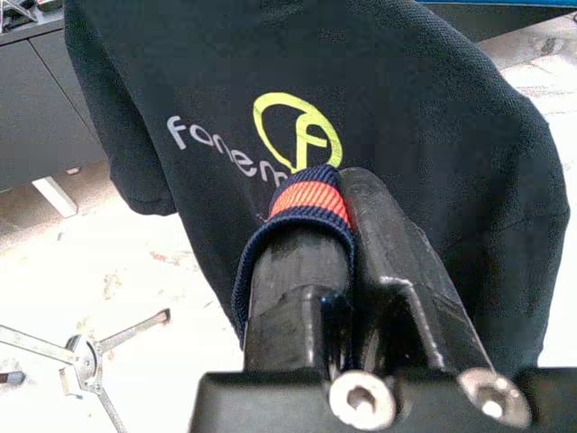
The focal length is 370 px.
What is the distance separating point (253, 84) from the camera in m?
0.223

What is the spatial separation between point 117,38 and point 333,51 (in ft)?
0.655

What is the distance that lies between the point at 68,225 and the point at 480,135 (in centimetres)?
127.6

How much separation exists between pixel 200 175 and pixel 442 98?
0.891ft

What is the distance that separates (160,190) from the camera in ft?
1.413

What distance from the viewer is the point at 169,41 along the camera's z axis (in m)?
0.249

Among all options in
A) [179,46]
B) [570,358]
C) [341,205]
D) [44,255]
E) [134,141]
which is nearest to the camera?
[341,205]

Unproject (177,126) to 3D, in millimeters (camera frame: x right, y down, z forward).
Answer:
(-101, -80, 327)

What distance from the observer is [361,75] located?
16.6cm

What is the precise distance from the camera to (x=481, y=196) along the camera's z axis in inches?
6.09

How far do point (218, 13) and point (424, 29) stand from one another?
0.121 m

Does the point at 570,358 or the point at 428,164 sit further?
the point at 570,358

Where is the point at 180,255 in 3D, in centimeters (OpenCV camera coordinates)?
(-29.9, 11.3, 100.9)

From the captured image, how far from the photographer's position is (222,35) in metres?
0.212

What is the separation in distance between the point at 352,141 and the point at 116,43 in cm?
21.3

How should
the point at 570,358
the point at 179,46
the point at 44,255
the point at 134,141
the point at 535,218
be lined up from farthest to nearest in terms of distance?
the point at 44,255, the point at 570,358, the point at 134,141, the point at 179,46, the point at 535,218

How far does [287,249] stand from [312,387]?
22 millimetres

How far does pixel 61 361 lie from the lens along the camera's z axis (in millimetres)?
503

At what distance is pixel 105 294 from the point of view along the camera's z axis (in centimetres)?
95.7

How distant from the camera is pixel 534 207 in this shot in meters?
0.146

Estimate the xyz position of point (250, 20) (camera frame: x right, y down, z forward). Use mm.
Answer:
(-20, -103, 191)

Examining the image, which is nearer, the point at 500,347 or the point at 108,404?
the point at 500,347

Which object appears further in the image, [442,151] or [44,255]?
[44,255]
